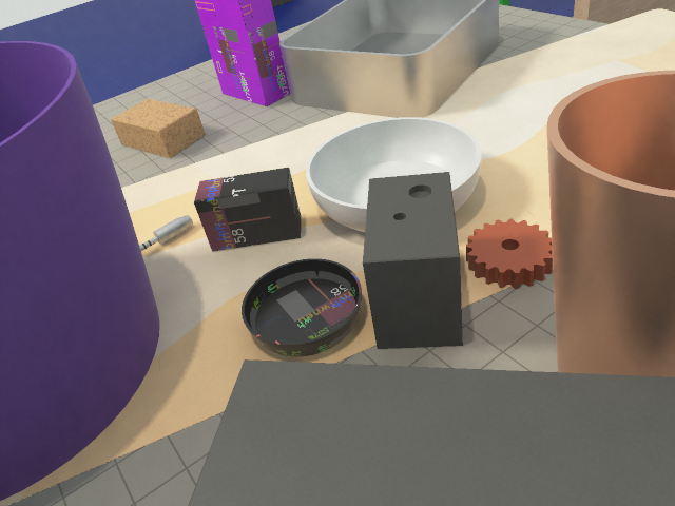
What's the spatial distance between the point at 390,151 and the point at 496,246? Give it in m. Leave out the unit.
0.12
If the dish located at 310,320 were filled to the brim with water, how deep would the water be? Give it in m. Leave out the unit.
0.01
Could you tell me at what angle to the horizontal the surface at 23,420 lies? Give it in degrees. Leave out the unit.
83
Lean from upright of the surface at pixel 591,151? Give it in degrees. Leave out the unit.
6
